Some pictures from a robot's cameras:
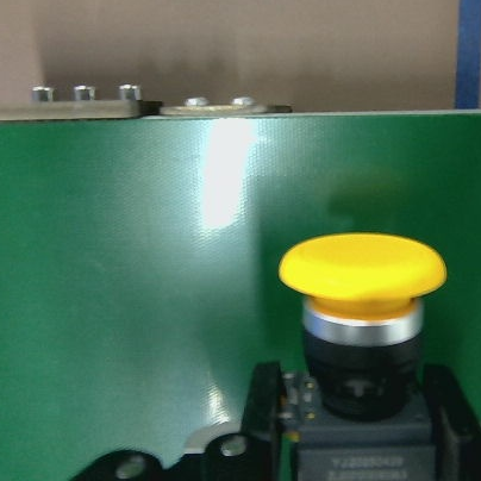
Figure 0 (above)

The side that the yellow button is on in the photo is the right.
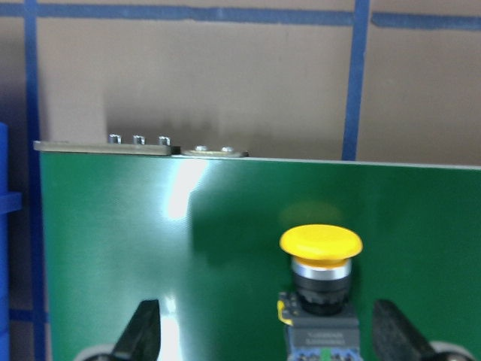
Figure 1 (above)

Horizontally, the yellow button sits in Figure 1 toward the right.
